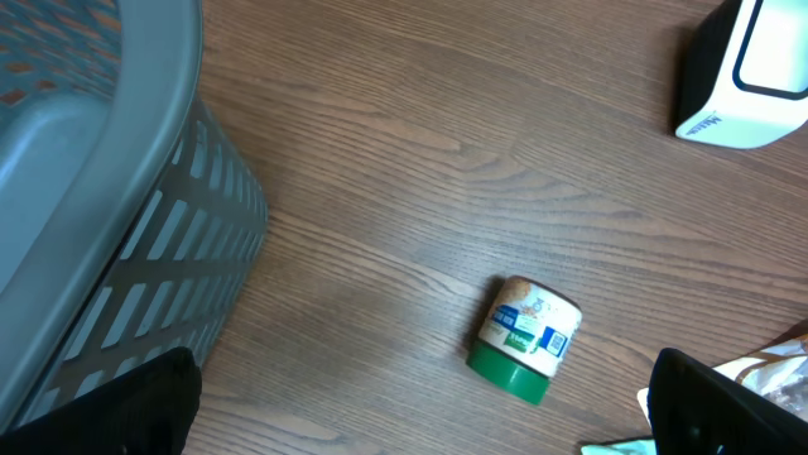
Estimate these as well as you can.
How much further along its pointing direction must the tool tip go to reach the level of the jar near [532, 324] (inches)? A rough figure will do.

~7 inches

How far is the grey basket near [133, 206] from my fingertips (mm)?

~76 millimetres

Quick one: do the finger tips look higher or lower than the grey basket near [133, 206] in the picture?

lower

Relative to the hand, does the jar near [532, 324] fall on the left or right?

right

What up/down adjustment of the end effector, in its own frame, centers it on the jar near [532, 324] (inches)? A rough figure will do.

down by 5 inches

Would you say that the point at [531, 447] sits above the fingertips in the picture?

no

